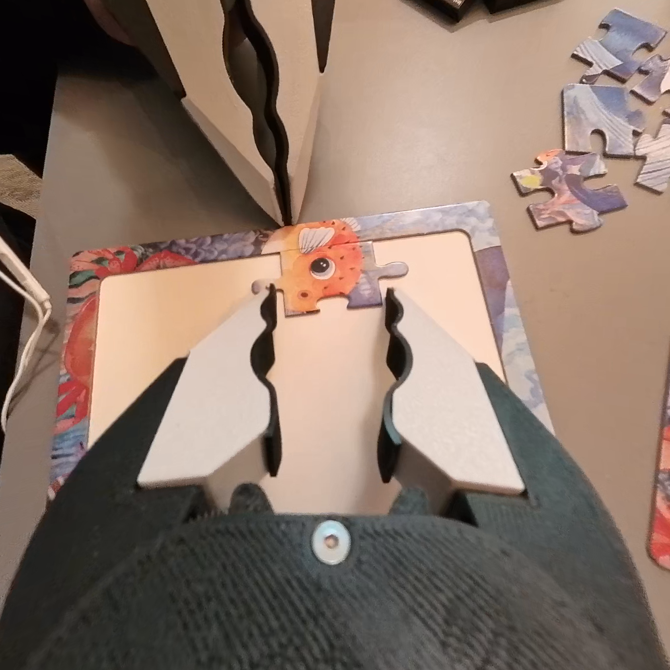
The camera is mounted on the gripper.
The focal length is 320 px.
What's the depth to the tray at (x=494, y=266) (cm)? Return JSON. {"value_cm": 15.6}
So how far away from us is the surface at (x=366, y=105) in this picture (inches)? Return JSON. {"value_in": 7.1}
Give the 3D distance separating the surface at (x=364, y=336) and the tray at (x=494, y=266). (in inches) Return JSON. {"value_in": 2.8}
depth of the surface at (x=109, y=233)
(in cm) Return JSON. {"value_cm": 16.9}
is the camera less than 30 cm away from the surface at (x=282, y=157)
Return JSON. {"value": true}
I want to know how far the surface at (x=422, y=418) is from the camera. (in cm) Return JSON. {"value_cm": 7.6}
